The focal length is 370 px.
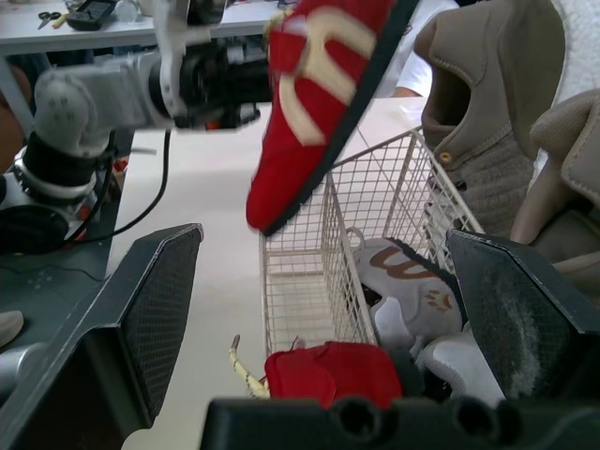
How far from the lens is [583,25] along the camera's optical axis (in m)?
0.196

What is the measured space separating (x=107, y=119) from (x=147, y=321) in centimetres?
27.4

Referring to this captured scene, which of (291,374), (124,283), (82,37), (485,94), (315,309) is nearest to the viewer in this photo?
(124,283)

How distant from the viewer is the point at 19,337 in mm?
1048

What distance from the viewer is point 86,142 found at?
30.1 centimetres

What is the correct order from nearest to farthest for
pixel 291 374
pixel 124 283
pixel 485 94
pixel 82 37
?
pixel 124 283 → pixel 291 374 → pixel 485 94 → pixel 82 37

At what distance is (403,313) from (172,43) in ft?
0.760

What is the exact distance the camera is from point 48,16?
0.908 meters

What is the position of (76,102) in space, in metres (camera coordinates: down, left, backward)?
(-0.096, 0.170, -0.277)

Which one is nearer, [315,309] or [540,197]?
[540,197]

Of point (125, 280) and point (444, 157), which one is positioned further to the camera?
point (444, 157)

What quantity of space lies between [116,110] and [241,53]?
0.107m

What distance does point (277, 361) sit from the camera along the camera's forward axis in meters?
0.162

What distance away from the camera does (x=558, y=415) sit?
48 mm

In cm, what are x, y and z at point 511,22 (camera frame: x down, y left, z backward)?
(-12.0, -12.2, -20.9)

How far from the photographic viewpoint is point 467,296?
92 mm

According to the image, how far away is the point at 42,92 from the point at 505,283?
0.329 metres

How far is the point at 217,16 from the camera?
26.4 cm

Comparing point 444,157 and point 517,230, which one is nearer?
point 517,230

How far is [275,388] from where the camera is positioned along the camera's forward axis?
152 mm

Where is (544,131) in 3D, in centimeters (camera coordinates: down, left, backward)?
(-4.4, -11.1, -16.5)

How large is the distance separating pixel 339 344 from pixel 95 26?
101.2 cm

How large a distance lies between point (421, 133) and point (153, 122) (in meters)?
0.218
